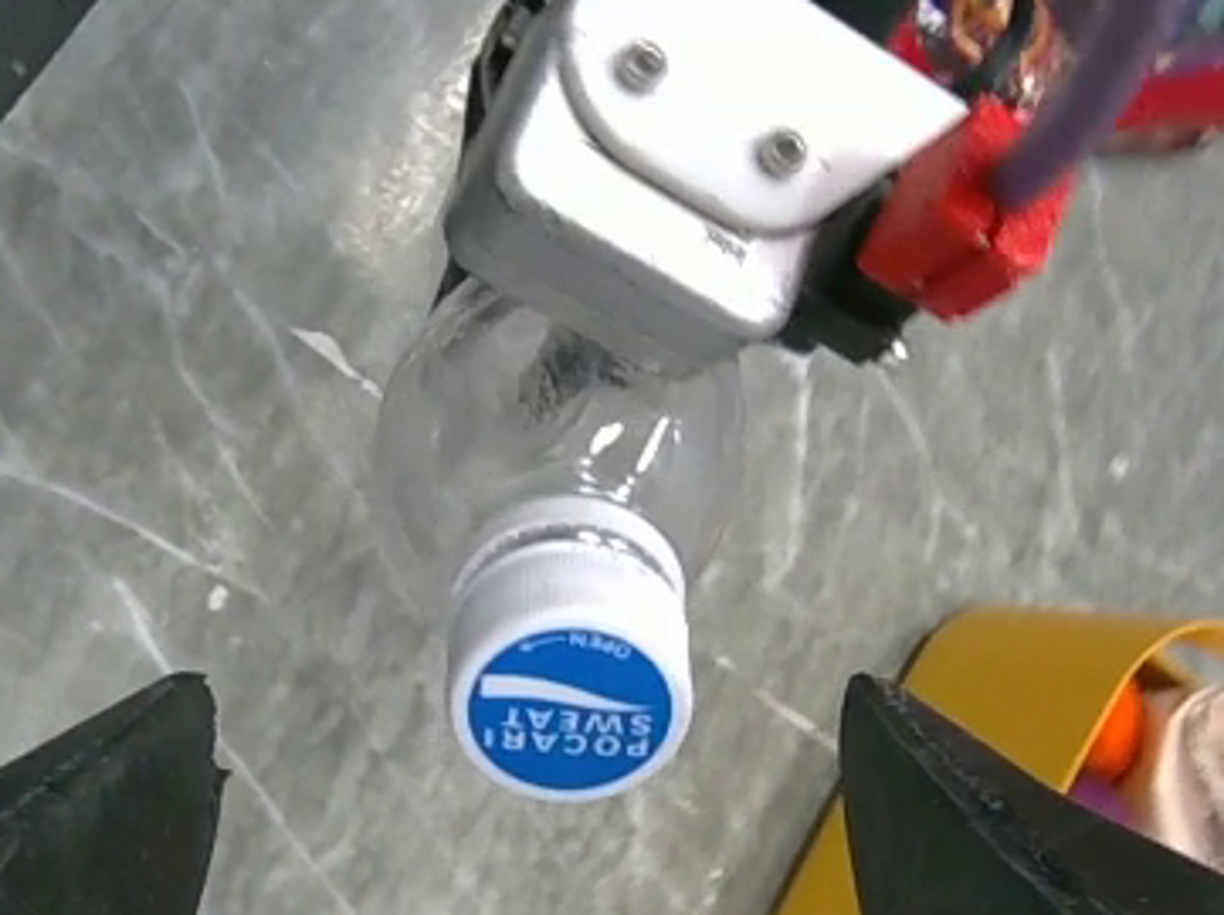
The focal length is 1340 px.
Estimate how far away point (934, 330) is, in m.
0.540
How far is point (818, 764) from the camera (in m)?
0.542
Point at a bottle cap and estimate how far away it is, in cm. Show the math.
Pixel: (571, 689)
Edges: (554, 500), (579, 797)
Span in pixels = √((579 - 554)² + (797 - 500)²) = 298 px
Physical span ≈ 3.7 cm
Distance = focal length × physical span / span in pixels = 1340 × 3.7 / 298 = 16.6 cm
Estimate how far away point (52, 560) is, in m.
0.406
